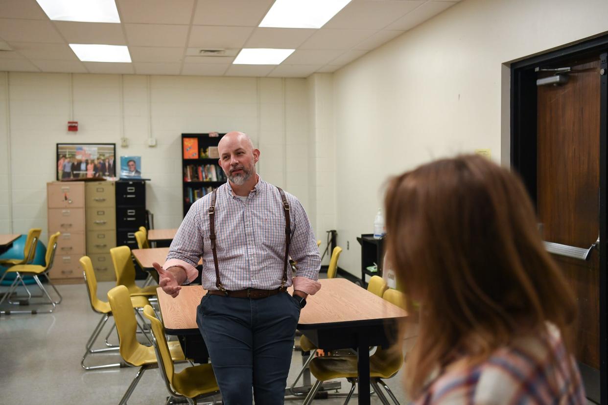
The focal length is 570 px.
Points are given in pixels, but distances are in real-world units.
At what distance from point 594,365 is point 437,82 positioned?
112 inches

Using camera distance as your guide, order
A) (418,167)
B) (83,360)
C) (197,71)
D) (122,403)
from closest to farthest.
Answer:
(418,167), (122,403), (83,360), (197,71)

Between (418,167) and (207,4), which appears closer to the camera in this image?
(418,167)

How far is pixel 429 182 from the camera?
2.57 feet

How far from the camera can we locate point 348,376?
9.98ft

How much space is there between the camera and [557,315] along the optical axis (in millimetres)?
797

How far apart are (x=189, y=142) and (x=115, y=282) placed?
241 centimetres

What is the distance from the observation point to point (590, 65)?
379 cm

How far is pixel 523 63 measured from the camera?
4270mm

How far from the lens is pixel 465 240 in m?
0.76

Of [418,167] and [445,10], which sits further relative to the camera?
[445,10]

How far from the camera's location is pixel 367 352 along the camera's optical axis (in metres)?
2.88

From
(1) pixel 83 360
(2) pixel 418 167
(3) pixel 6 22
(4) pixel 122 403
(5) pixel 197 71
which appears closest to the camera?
(2) pixel 418 167

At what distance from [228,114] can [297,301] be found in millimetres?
6905

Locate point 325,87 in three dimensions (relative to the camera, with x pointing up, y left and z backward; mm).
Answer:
(1791, -331, -8883)

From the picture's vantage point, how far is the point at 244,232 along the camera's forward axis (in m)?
2.66

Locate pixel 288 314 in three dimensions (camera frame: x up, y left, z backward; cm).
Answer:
(-51, 7, -261)

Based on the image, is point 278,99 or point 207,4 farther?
point 278,99

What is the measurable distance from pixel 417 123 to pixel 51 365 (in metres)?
4.10

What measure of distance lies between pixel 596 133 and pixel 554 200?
63 centimetres

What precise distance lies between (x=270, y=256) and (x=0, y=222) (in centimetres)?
739

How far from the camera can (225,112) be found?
30.3 feet

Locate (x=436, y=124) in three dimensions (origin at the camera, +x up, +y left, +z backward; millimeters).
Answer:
(749, -1283, -5520)
